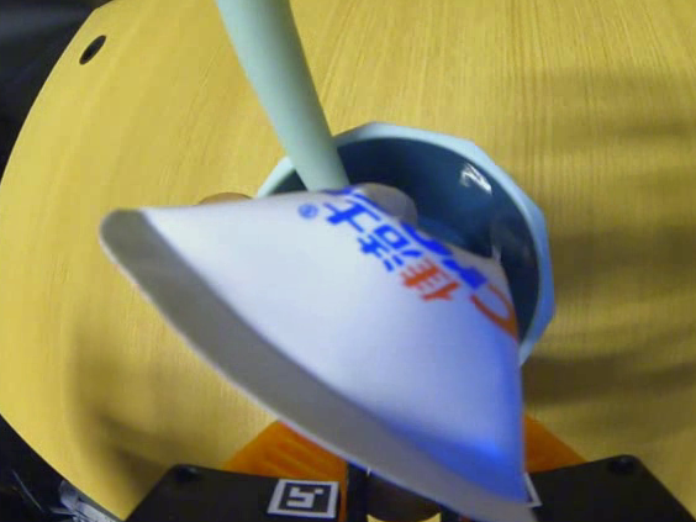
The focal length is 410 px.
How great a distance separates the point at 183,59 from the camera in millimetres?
309

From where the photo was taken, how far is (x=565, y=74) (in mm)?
188

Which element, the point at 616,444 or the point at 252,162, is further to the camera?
the point at 252,162

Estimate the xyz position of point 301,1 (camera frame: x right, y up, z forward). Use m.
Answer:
(-0.048, 0.249, 0.273)

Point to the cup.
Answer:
(532, 257)

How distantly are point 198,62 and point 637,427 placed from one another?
0.441m

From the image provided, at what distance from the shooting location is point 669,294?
15.3 cm

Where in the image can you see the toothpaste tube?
(347,331)

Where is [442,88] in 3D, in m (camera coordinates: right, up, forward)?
(0.056, 0.118, 0.214)

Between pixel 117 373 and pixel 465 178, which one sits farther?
pixel 117 373

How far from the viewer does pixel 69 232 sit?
32.2 cm

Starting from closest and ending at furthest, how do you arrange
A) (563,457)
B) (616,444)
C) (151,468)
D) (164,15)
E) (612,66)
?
(563,457) → (616,444) → (612,66) → (151,468) → (164,15)

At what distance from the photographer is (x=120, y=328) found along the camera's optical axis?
27.4 cm

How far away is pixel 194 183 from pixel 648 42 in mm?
339

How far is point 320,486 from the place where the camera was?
0.077 m

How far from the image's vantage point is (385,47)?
234 mm

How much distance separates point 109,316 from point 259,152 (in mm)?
196

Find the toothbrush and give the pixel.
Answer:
(261, 35)

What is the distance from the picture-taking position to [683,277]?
0.496 ft

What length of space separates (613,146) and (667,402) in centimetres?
16.4
